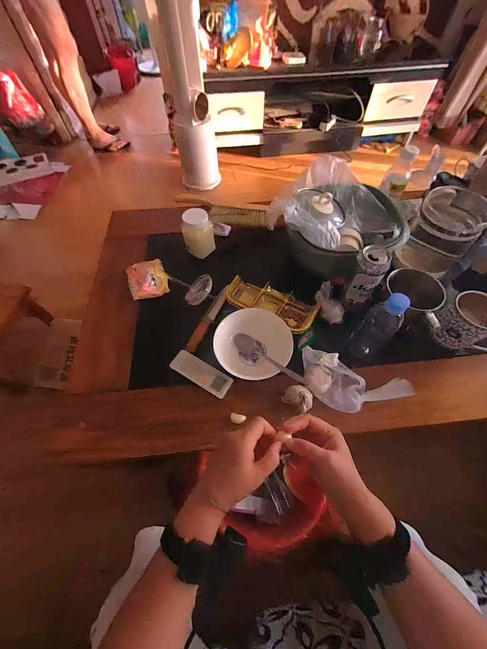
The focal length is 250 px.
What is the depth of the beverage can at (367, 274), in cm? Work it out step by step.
Edges: (378, 245), (357, 304)
Physical size parallel to the image plane ≈ 13.4 cm
Size in the image = √((378 - 357)² + (304 - 245)²) = 63 px
Depth = focal length × physical size / size in the image = 250 × 13.4 / 63 = 53.2 cm
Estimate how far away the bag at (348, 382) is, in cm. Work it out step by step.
Edges: (302, 351), (414, 394)
Physical size parallel to the image plane ≈ 23.7 cm
Size in the image = √((414 - 302)² + (394 - 351)²) = 120 px
Depth = focal length × physical size / size in the image = 250 × 23.7 / 120 = 49.4 cm
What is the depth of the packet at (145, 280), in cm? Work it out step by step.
Edges: (127, 284), (168, 277)
Physical size parallel to the image plane ≈ 10.8 cm
Size in the image = √((168 - 127)² + (284 - 277)²) = 42 px
Depth = focal length × physical size / size in the image = 250 × 10.8 / 42 = 64.3 cm
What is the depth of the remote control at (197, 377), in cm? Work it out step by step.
Edges: (174, 357), (228, 390)
Physical size parallel to the image plane ≈ 13.2 cm
Size in the image = √((228 - 174)² + (390 - 357)²) = 63 px
Depth = focal length × physical size / size in the image = 250 × 13.2 / 63 = 52.4 cm
